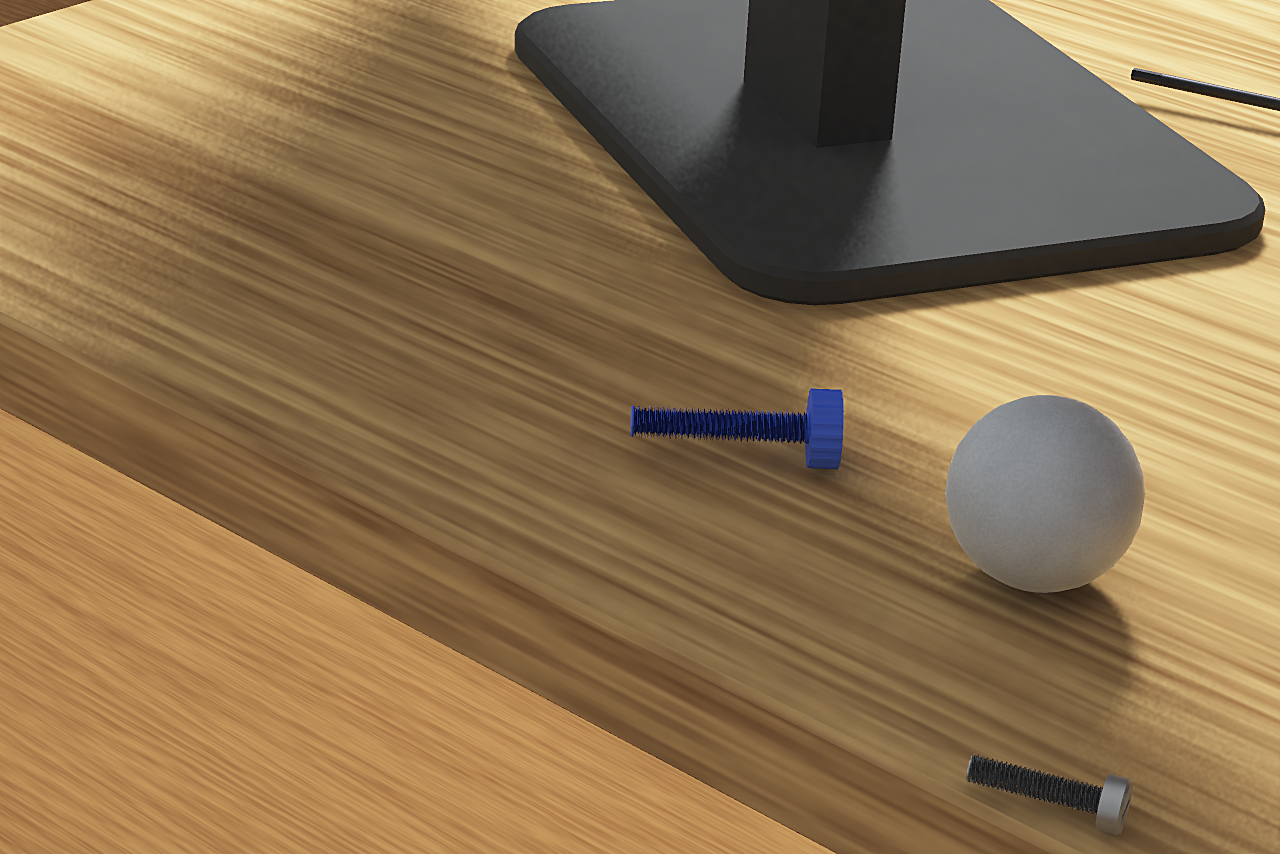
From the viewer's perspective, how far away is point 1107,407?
0.696 m

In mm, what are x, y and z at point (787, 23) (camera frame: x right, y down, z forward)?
(44, -121, 820)

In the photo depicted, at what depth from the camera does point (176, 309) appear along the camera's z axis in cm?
72.0

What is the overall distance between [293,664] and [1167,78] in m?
1.120

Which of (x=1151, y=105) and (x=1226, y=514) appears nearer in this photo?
(x=1226, y=514)

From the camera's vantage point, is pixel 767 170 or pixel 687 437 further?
pixel 767 170

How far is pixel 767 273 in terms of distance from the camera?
0.738 m

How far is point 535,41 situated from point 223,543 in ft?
3.916

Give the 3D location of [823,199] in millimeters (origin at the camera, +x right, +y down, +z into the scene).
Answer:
(52, -65, 779)

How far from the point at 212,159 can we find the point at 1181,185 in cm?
28.5

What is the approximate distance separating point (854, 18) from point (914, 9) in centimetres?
13.3

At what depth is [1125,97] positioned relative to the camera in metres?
0.861

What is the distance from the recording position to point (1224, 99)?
34.44 inches

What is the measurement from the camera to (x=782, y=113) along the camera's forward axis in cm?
83.2

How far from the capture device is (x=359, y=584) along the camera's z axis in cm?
64.9

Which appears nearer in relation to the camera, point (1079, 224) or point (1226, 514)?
point (1226, 514)

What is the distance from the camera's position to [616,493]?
0.645m
